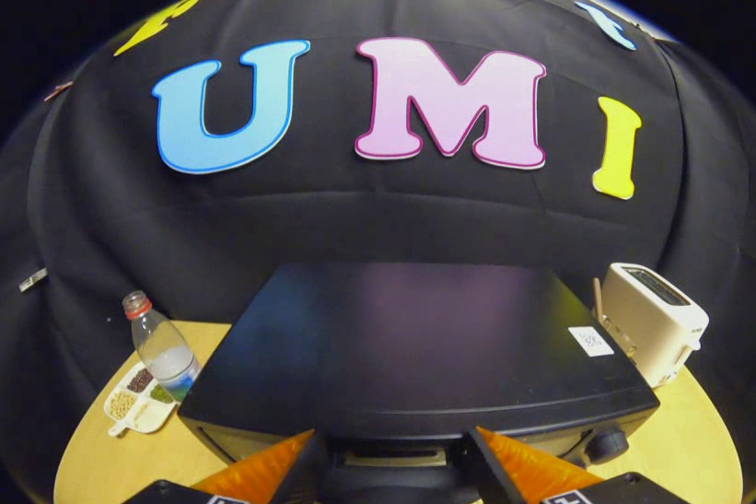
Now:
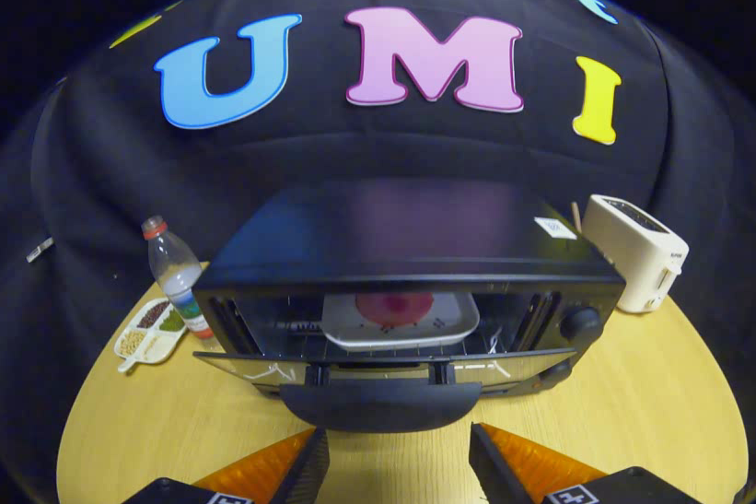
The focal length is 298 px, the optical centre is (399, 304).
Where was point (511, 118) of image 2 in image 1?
[531, 175]
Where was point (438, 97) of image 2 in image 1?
[455, 151]
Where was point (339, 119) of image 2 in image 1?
[346, 174]
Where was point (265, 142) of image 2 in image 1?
[260, 197]
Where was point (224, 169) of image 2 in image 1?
[215, 226]
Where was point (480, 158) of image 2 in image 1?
[498, 224]
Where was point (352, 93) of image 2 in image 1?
[361, 144]
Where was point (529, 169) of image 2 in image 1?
[549, 234]
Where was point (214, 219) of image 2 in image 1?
[204, 280]
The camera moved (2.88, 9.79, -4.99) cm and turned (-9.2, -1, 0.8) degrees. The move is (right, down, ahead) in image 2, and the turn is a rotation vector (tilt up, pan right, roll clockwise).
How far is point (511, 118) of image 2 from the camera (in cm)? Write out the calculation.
Match in image 1: (531, 175)
Lens distortion: too large to triangulate
Estimated depth ~ 51.0 cm
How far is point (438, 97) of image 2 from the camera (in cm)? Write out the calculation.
Match in image 1: (455, 151)
Lens distortion: too large to triangulate
Estimated depth ~ 47.5 cm
